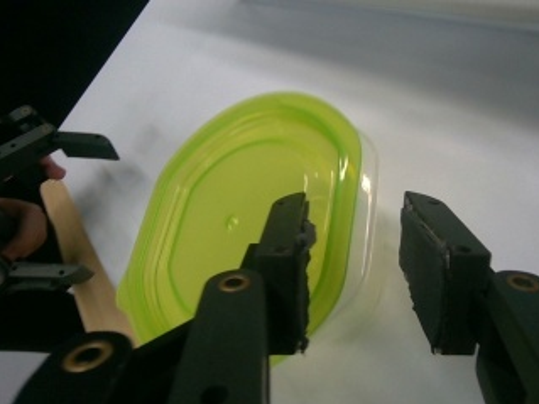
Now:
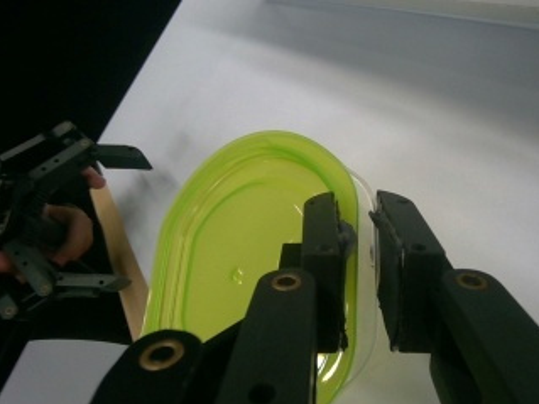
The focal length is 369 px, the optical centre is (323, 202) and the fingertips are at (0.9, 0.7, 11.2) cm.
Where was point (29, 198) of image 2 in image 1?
out of view
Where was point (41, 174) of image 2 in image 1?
out of view
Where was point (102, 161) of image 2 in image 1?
[64, 149]
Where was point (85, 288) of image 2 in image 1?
[42, 279]
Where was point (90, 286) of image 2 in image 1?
[48, 277]
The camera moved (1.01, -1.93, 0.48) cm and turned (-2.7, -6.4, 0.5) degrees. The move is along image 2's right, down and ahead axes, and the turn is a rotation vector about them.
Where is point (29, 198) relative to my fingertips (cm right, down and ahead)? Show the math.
Match in image 1: out of view, so can't triangulate
Estimated depth ≈ 26.4 cm
Right of the camera ≈ -21.3 cm
Down from the camera ≈ -0.3 cm
From the fingertips = (right, down, depth) - fingertips = (-21.3, -0.3, 26.4) - (0.9, 0.7, 11.2) = (-22.2, -1.0, 15.2) cm
Between the fingers? no
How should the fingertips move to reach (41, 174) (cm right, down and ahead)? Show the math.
Match in image 1: out of view, so can't triangulate
Estimated depth ≈ 26.8 cm
Right of the camera ≈ -20.8 cm
Down from the camera ≈ -2.0 cm
From the fingertips = (right, down, depth) - fingertips = (-20.8, -2.0, 26.8) - (0.9, 0.7, 11.2) = (-21.7, -2.7, 15.6) cm
Between the fingers? no
